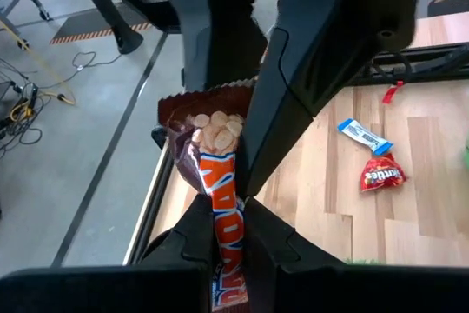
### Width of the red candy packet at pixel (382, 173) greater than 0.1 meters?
no

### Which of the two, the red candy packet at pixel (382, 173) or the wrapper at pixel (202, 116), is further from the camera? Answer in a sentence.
The red candy packet is deeper.

